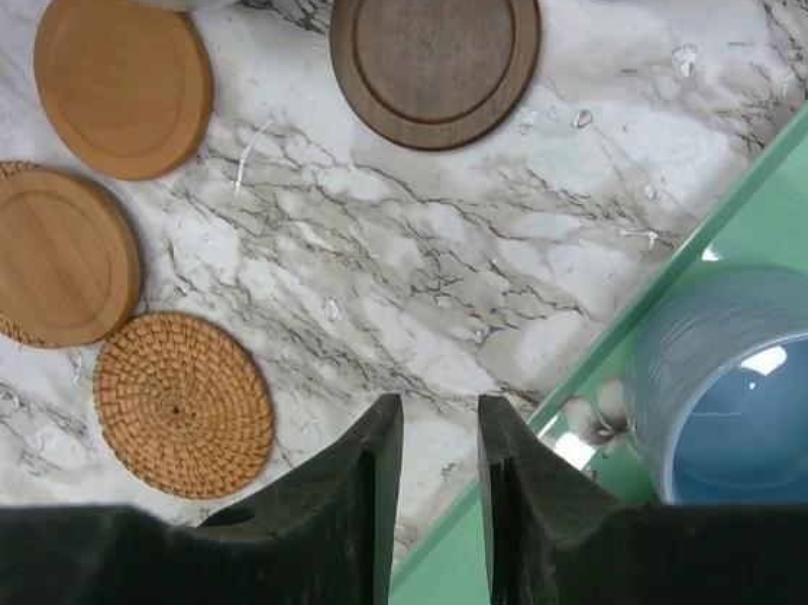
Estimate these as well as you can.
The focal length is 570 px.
fingertip-to-woven coaster located at 181,403 lateral offset (inches): left: 5.7
the mint-green tray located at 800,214 fingertip range (inches): 6.9
end effector advance needed to reach the woven coaster located at 181,403 (inches): 3.4
gripper tip distance to the blue cup (inches): 6.6
